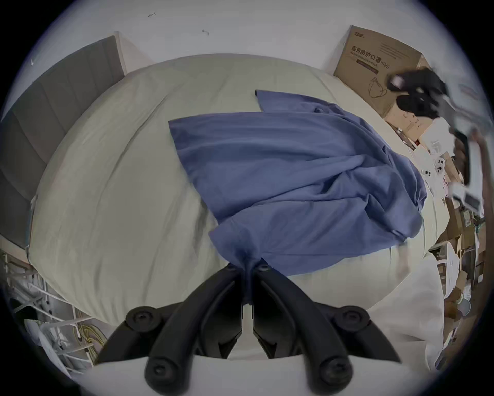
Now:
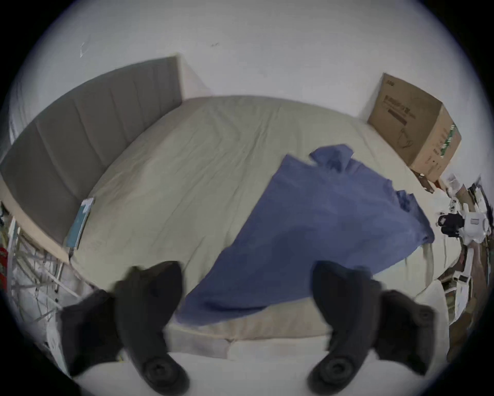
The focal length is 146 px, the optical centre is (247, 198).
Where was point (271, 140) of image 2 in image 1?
[187, 89]
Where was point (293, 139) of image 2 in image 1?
[217, 83]
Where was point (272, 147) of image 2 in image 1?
[184, 94]
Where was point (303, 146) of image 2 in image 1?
[227, 87]
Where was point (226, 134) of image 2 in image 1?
[141, 95]
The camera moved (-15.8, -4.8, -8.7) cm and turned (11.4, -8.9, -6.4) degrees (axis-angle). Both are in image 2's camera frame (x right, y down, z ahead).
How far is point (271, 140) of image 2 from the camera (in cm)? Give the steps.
Match in image 1: (187, 89)
Lens distortion: too large to triangulate
Estimated depth ≈ 45.9 cm
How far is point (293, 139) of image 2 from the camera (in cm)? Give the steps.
Match in image 1: (217, 83)
Lens distortion: too large to triangulate
Estimated depth ≈ 47.2 cm
